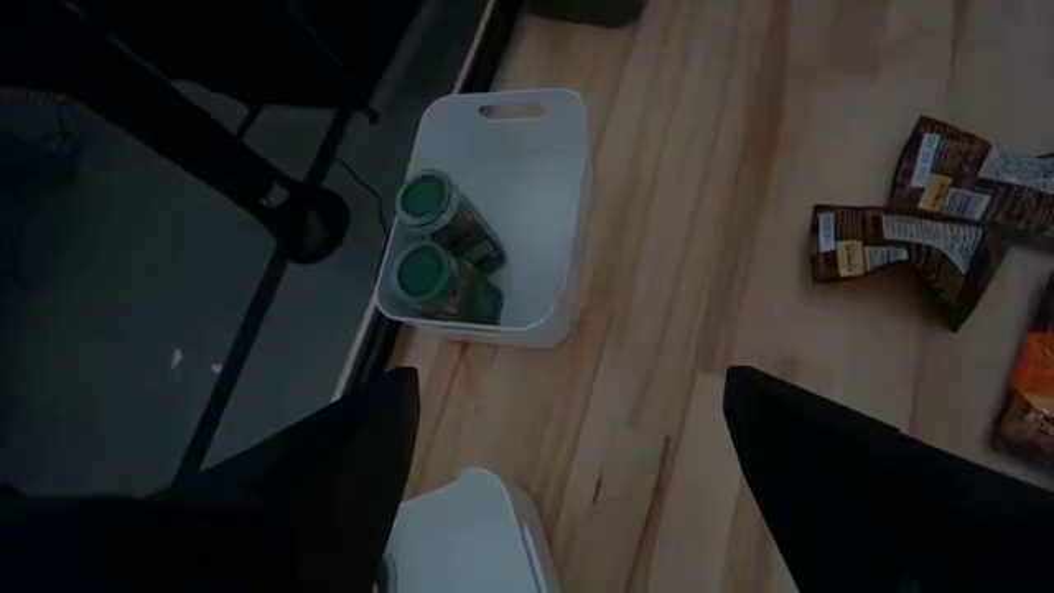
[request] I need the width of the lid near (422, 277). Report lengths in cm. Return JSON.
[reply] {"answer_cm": 4.1}
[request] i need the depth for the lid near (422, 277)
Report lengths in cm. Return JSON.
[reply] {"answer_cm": 35.1}
